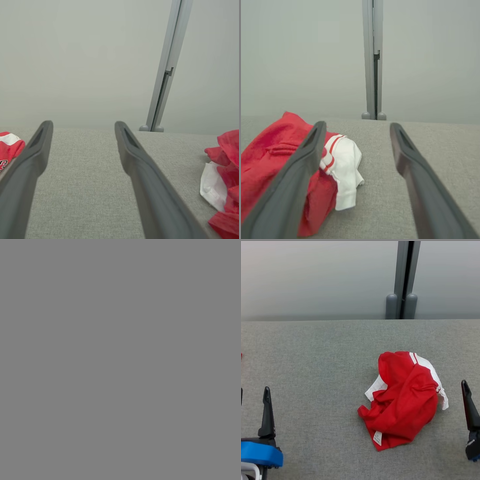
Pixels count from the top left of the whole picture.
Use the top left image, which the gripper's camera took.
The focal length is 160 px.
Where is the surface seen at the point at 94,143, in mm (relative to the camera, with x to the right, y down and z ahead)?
(-59, 57, 378)

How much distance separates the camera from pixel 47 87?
635 millimetres

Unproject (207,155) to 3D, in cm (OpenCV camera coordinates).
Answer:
(18.9, 7.8, 39.5)

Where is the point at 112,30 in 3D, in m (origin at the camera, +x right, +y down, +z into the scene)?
(-0.023, -0.321, 0.587)

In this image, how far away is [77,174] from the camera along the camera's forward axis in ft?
0.91

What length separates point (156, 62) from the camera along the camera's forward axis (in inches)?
26.21

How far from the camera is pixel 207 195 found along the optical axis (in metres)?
0.28

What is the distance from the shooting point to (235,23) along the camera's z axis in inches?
25.37

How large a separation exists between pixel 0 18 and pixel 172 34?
2.062 ft

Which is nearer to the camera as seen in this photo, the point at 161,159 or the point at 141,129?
the point at 161,159

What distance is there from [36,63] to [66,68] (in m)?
0.12

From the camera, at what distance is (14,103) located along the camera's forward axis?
25.32 inches

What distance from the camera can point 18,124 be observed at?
0.69 m

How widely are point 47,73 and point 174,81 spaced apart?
518mm

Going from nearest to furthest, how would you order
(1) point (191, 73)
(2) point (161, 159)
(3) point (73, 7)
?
1. (2) point (161, 159)
2. (3) point (73, 7)
3. (1) point (191, 73)

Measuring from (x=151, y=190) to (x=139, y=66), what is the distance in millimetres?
642

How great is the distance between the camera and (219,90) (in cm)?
75.6

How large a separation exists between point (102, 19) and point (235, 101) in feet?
2.16

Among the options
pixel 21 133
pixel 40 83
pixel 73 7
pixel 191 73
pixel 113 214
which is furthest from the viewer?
pixel 191 73

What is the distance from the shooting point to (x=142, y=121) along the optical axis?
30.47 inches

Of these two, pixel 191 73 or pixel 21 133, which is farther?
pixel 191 73

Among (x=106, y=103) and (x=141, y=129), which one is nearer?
(x=106, y=103)

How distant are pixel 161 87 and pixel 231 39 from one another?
296 mm
